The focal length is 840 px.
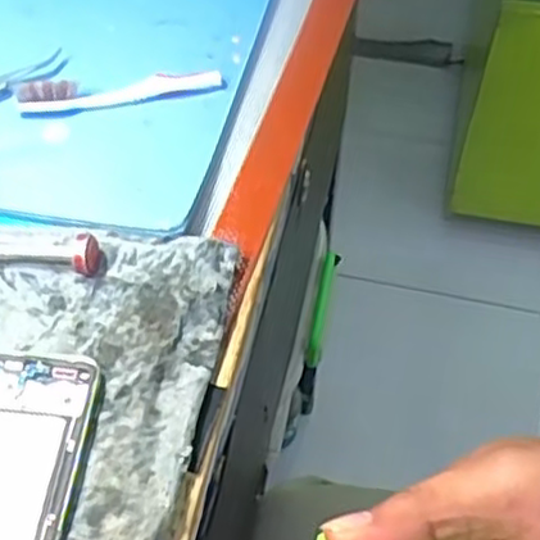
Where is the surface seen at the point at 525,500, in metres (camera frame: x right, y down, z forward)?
(0.080, 0.073, 0.269)

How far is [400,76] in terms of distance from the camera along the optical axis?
1743mm

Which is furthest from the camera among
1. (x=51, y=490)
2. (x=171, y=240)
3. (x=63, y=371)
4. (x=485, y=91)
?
(x=485, y=91)

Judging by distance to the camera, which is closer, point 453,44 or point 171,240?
point 171,240

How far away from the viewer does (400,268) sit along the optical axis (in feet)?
4.596

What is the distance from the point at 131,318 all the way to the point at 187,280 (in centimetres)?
3.0

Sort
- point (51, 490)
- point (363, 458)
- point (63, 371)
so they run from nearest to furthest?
point (51, 490)
point (63, 371)
point (363, 458)

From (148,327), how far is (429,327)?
110.5 centimetres

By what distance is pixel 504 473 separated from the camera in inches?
10.75

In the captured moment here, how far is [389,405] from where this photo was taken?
1.479 m

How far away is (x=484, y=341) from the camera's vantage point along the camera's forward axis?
1.421 m

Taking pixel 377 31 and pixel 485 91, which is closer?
pixel 485 91

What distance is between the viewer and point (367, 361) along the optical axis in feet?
4.744

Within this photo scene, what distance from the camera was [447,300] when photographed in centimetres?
139.1

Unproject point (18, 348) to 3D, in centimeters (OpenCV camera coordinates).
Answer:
(-10.8, 3.4, 35.2)

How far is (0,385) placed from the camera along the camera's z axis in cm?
33.4

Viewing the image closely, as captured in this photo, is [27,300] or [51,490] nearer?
[51,490]

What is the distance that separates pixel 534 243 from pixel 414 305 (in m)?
0.230

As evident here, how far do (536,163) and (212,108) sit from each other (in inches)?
36.53

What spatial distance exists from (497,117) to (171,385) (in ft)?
3.173

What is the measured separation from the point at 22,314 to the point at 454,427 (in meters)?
1.236

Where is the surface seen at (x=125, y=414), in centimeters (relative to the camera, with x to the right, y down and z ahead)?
(-5.8, 5.8, 33.3)

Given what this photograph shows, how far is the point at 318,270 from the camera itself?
0.714 metres
